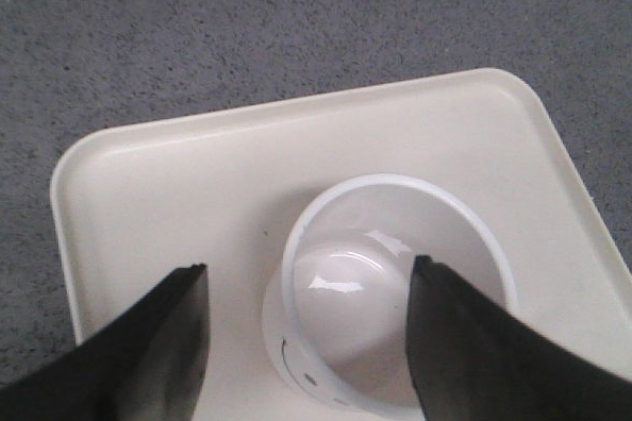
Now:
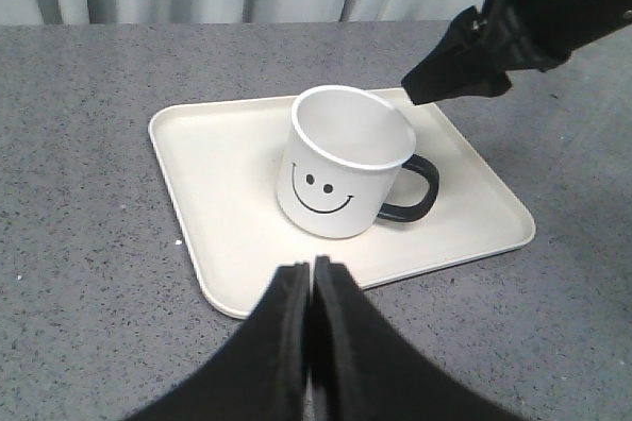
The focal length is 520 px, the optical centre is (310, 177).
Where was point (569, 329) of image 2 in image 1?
out of view
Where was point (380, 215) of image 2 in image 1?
hidden
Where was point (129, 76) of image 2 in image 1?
[34, 50]
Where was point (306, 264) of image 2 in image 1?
moved
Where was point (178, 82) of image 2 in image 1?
[119, 61]
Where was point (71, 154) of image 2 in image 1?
out of view
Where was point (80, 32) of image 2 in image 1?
out of view
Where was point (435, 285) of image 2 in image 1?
out of view
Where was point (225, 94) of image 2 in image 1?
[197, 84]
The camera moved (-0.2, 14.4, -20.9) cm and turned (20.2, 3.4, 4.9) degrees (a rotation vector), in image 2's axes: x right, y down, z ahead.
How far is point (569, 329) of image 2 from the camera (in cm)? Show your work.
In image 1: out of view, so can't triangulate
Depth by eye: about 40.8 cm
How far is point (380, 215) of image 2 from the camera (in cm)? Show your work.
In image 1: hidden, so can't triangulate
Depth by eye: about 41.5 cm
